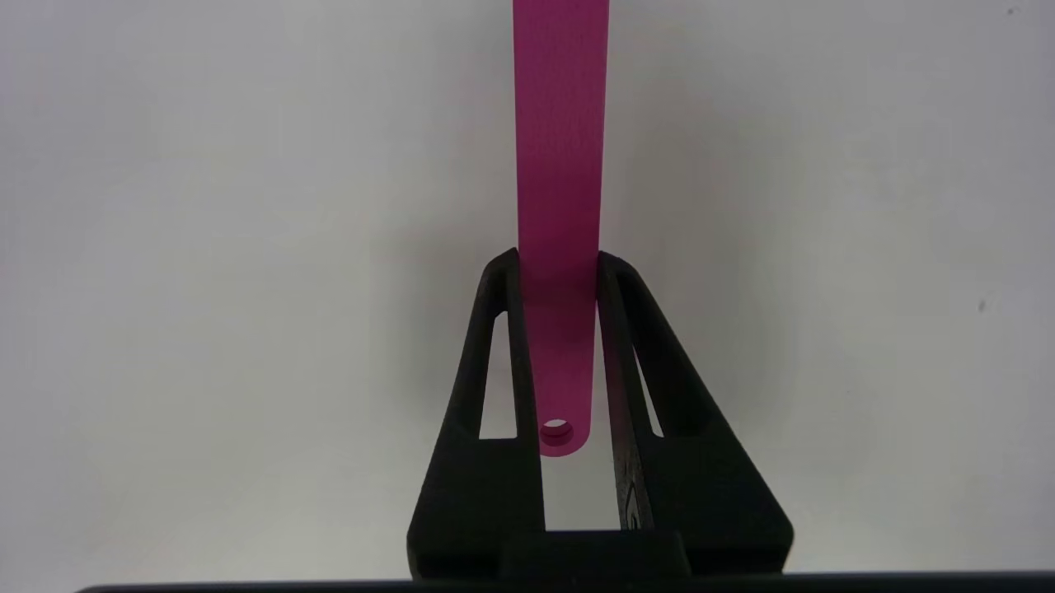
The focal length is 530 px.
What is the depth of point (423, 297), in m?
0.173
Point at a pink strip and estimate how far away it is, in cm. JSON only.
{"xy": [558, 25], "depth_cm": 10.3}
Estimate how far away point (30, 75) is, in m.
0.186
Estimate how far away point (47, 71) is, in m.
0.186
